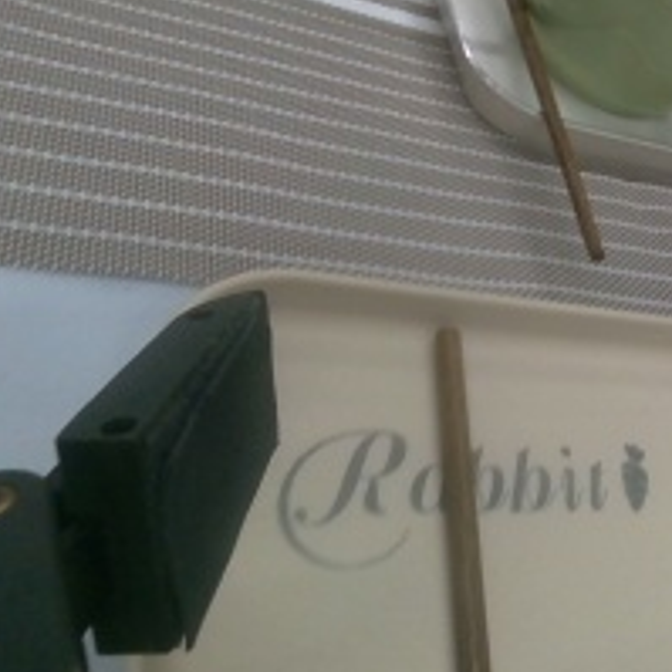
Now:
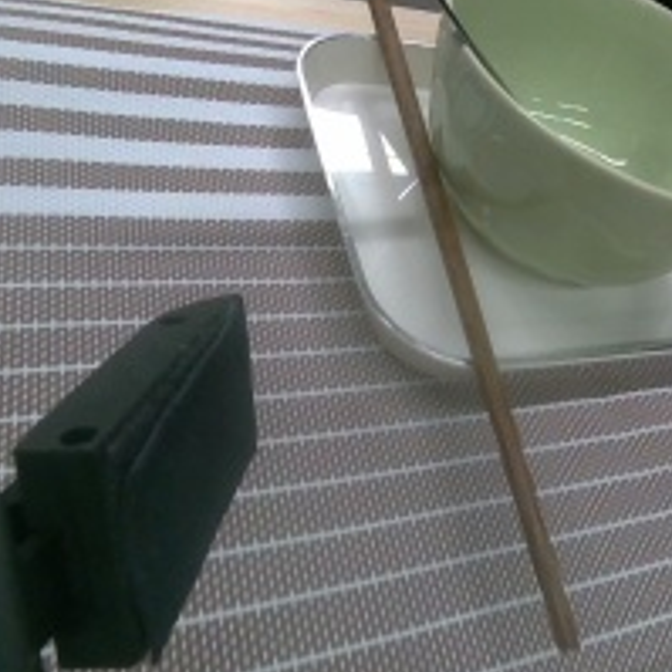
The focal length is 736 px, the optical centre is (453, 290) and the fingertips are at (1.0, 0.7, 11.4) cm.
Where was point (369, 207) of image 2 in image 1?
[469, 33]
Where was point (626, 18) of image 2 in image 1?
out of view
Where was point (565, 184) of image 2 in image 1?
[623, 2]
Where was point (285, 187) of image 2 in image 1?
[408, 8]
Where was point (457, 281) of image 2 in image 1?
[534, 67]
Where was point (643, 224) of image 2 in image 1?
out of view
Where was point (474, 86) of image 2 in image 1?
out of view
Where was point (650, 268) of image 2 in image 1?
out of view
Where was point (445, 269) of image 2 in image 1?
[526, 63]
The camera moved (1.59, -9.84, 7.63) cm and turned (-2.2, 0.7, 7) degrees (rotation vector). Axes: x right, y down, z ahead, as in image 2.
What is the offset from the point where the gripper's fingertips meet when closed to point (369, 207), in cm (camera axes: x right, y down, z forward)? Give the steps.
Match in image 1: (469, 33)
Lens distortion: small
With the camera's turn undone = (469, 33) rotated by (2.2, -0.7, -7) degrees = (427, 1)
Shift in y = 1 - 207 = -206 px
Pixels from centre = 1 - 290 = -289 px
Depth = (focal length × move down - pixels from centre × move ahead) / shift = (736 × (-9.84) - (-289) × 7.63) / (-206) = (-7242.24 - (-2205.07)) / (-206) = -5037.17 / (-206) = 24.5 cm
Right of the camera = (x - centre x) × depth / focal length = (369 - 453) × 24.5 / 736 = -2.8 cm
Down from the camera = (y - centre y) × depth / focal length = (207 - 290) × 24.5 / 736 = -2.8 cm
Offset = (right, down, depth) - fingertips = (-2.8, -2.8, 24.5) - (1.0, 0.7, 11.4) = (-3.8, -3.5, 13.1) cm
Between the fingers? no
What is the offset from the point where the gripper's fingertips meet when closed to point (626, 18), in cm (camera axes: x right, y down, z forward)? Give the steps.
Match in image 1: out of view, so can't triangulate
Depth by eye ≈ 26.7 cm
Right of the camera = (x - centre x) × depth / focal length = (626 - 453) × 26.7 / 736 = 6.3 cm
Down from the camera = (y - centre y) × depth / focal length = (18 - 290) × 26.7 / 736 = -9.9 cm
Offset = (right, down, depth) - fingertips = (6.3, -9.9, 26.7) - (1.0, 0.7, 11.4) = (5.3, -10.6, 15.3) cm
Between the fingers? no
